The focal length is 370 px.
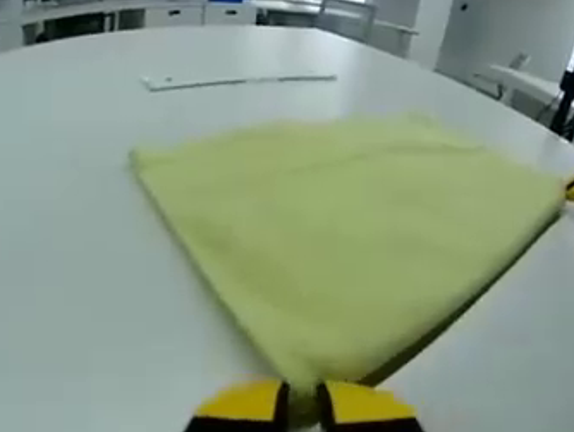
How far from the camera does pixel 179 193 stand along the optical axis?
229mm

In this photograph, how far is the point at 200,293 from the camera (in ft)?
0.554

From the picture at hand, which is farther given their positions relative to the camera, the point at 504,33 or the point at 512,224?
the point at 504,33

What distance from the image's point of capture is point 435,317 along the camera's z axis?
0.165 metres

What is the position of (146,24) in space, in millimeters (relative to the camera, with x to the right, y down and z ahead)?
(-910, -1239, 1993)

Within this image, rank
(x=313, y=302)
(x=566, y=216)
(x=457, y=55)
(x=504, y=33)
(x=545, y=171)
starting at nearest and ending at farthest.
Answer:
(x=313, y=302) < (x=566, y=216) < (x=545, y=171) < (x=504, y=33) < (x=457, y=55)

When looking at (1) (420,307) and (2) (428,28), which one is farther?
(2) (428,28)

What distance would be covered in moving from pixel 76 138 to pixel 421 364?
32.0 centimetres

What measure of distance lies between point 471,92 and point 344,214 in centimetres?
70.3

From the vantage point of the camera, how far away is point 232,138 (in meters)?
0.303

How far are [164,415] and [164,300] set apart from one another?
0.059 metres

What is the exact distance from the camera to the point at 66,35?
8.045 ft

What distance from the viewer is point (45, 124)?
306 millimetres

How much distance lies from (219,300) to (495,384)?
14.2 cm

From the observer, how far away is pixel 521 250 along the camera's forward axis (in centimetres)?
23.5

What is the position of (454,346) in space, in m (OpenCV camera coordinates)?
(0.083, 0.065, 0.159)

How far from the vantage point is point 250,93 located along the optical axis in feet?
1.410

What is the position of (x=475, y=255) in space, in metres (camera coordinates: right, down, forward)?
(0.121, 0.024, 0.210)

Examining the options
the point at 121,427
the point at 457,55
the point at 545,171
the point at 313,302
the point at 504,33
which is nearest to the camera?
the point at 121,427

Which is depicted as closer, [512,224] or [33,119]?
[512,224]

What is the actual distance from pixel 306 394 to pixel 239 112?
31.1 centimetres

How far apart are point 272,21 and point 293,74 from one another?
2804mm

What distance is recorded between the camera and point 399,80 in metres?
0.646
